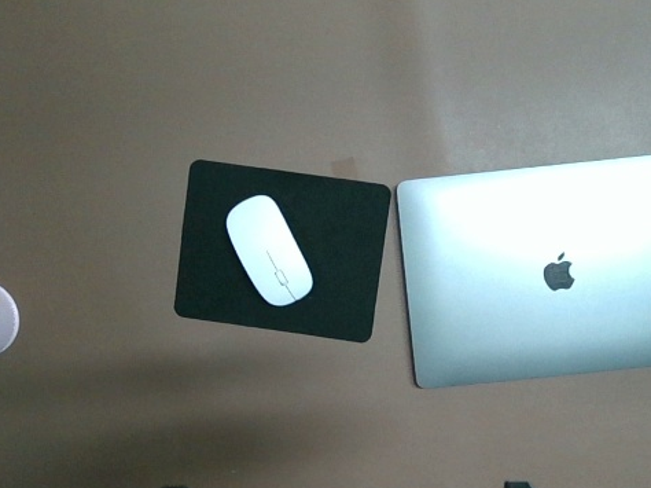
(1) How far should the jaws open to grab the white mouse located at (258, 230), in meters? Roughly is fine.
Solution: ~0.05 m.
